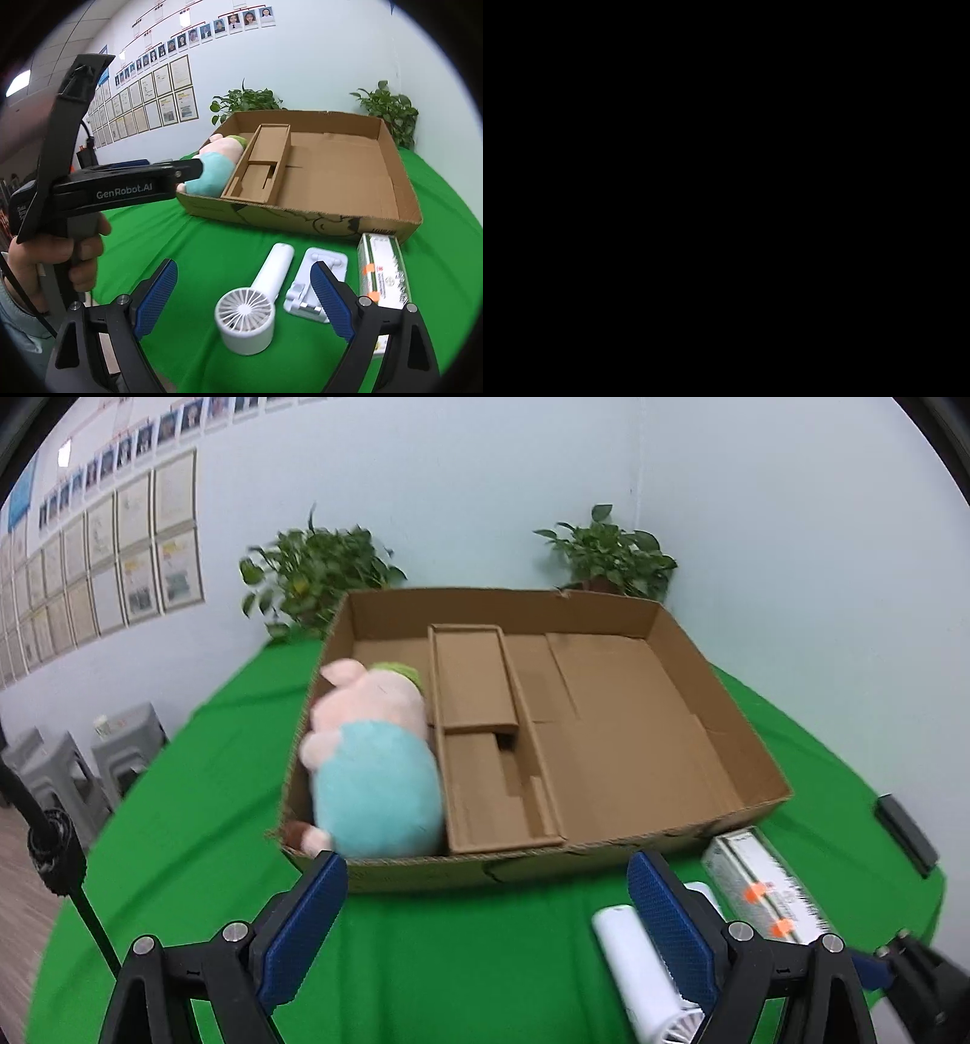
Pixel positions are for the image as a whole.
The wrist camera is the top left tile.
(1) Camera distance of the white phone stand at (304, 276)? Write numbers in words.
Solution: Twenty-two centimetres.
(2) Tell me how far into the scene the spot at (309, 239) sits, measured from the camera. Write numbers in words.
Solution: Twenty-eight centimetres.
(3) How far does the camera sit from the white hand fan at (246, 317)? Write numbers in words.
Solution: Fourteen centimetres.
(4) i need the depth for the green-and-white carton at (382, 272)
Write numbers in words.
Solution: Seventeen centimetres.
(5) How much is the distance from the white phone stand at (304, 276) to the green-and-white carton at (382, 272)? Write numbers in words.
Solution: Ten centimetres.
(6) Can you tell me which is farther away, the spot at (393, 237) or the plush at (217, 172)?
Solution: The plush at (217, 172).
